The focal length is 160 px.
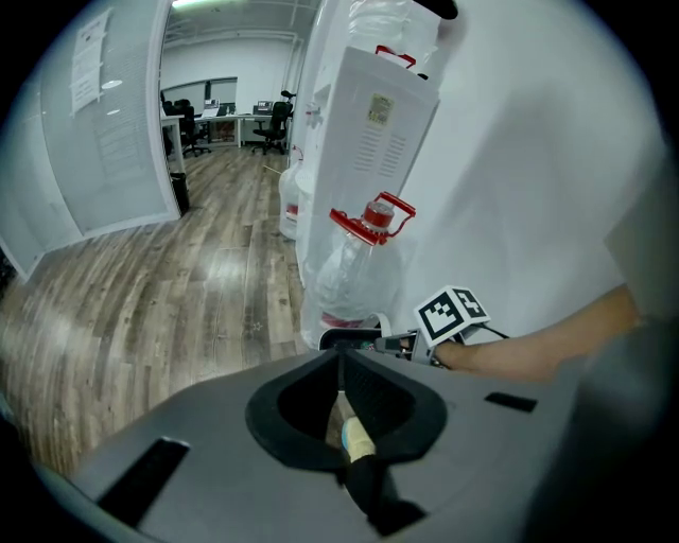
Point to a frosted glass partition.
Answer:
(107,139)

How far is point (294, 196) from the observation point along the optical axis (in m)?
0.76

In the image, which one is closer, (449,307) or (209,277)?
(449,307)

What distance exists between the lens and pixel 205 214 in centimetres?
98.1

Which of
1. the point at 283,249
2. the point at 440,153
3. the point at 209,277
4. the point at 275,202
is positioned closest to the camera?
the point at 440,153

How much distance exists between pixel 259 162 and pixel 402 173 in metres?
2.64

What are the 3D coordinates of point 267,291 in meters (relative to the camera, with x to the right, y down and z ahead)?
(-0.329, 0.091, 0.702)

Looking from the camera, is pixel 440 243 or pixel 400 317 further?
pixel 400 317

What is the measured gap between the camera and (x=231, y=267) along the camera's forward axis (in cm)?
73.7

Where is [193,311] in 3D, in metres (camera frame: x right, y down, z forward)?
(-0.623, 0.170, 0.537)

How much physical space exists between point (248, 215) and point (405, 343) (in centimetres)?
126.0

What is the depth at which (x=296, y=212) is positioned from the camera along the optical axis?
821 millimetres

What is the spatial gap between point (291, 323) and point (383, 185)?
61.3cm

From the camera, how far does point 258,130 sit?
230.1 cm

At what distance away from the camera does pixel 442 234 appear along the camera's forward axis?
1.209ft

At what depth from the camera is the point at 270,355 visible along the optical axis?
1.712ft

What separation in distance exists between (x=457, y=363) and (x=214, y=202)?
5.638ft

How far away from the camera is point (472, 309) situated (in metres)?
0.18
